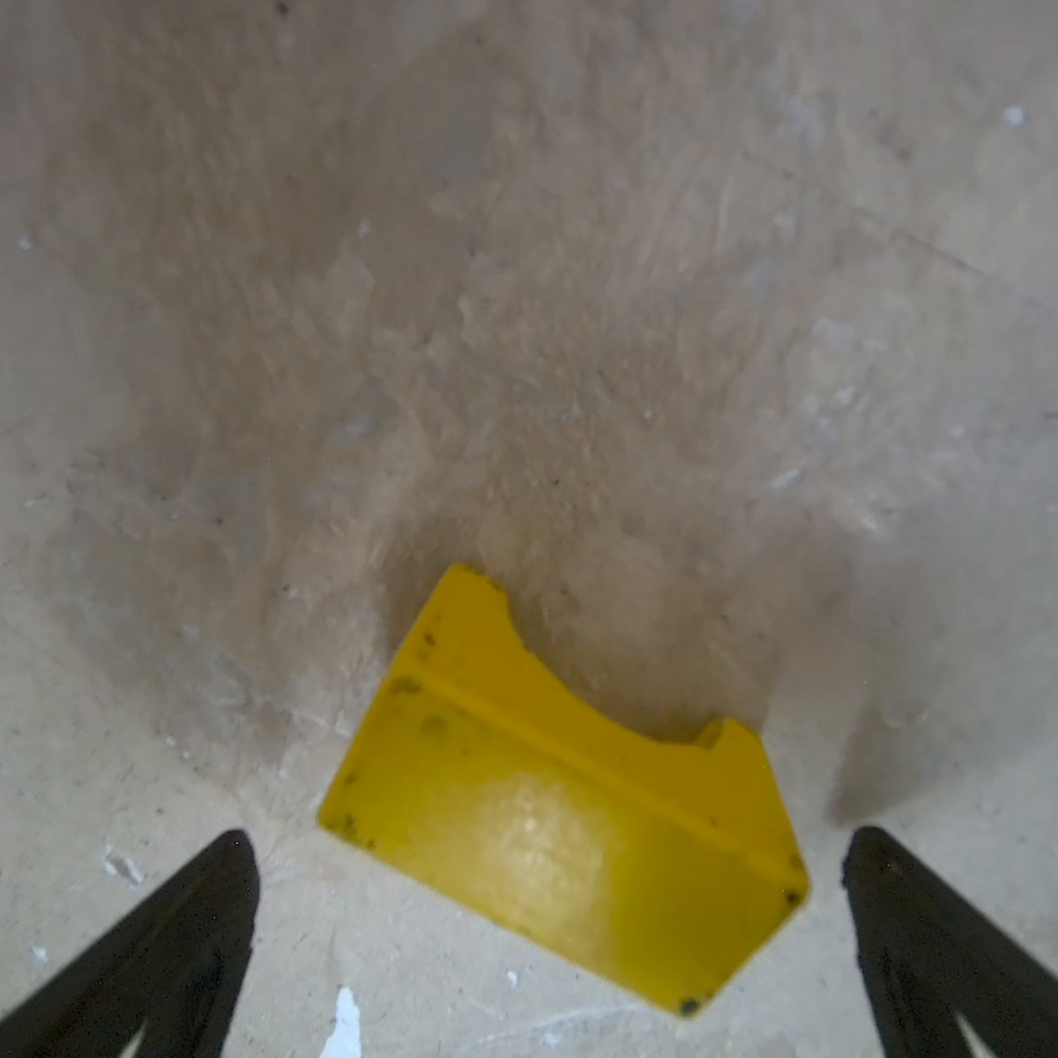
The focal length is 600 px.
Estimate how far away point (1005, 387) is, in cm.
8.0
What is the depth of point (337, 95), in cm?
7.7
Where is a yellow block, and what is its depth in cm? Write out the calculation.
Position in the image: (618, 843)
Edge pixels: (381, 689), (783, 920)
Size in the image = √((783 − 381)² + (920 − 689)²) = 464 px
Real size ≈ 5.7 cm
Depth = focal length × real size / size in the image = 600 × 5.7 / 464 = 7.4 cm
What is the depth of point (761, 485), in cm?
8.7
